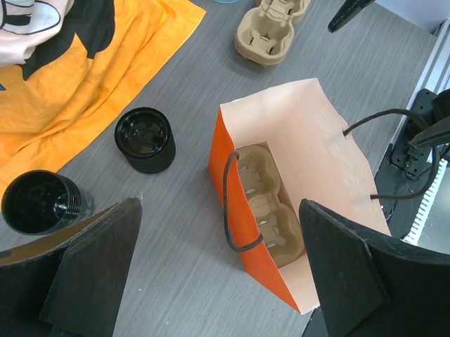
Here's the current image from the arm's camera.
The black cup at (143, 135) is roughly 3.4 inches across.
The Euclidean distance from the brown pulp cup carrier at (264, 34) to the black cup at (143, 135) measures 13.3 inches.
